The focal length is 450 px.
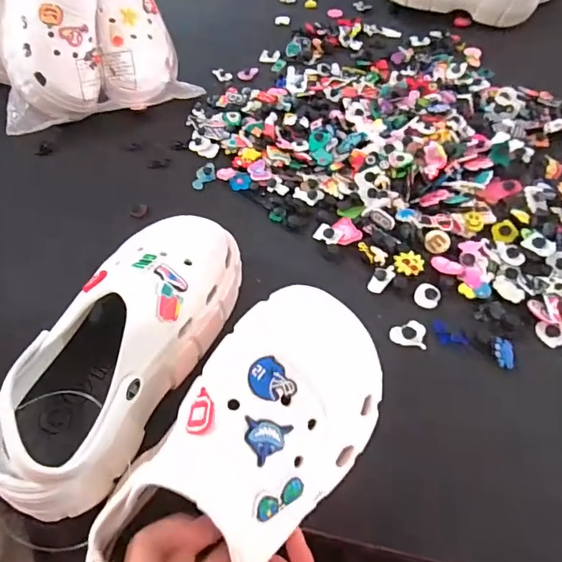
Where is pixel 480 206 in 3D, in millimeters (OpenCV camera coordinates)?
(212, -84, 519)

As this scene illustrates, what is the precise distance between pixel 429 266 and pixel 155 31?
460 millimetres

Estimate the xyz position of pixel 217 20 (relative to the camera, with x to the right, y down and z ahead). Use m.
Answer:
(-0.114, -0.471, 0.761)

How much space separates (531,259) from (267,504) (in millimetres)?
354

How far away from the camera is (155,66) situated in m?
0.567

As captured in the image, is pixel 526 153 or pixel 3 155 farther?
pixel 3 155

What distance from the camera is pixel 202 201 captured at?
1.661 ft

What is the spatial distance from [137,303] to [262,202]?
0.804ft

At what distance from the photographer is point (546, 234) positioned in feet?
1.604

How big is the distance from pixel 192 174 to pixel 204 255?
0.659 feet

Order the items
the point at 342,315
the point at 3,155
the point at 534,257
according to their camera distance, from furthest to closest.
the point at 3,155 > the point at 534,257 > the point at 342,315

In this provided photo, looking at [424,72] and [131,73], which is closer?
[131,73]

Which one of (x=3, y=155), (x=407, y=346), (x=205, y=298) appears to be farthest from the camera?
(x=3, y=155)

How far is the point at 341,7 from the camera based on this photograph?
77.8cm

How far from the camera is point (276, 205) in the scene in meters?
0.508

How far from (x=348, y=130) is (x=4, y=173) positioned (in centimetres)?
59.8

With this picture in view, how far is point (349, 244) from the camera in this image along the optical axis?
1.575 feet

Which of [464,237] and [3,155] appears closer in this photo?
[464,237]

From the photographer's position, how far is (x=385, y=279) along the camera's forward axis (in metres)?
0.459

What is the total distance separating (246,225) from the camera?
0.488 metres

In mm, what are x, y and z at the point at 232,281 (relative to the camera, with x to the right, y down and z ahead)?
(-45, 0, 397)

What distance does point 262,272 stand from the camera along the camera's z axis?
1.511 ft

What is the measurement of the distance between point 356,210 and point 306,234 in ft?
0.211
